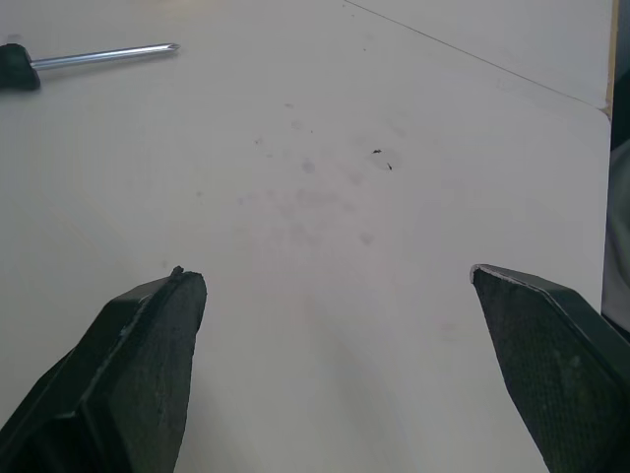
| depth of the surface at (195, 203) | 18.4 cm |
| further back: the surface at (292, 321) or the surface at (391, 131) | The surface at (391, 131) |
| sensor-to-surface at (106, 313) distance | 6.7 cm |
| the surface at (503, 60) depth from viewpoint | 28.1 cm |
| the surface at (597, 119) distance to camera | 27.1 cm |
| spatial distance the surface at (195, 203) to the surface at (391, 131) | 12.1 cm |
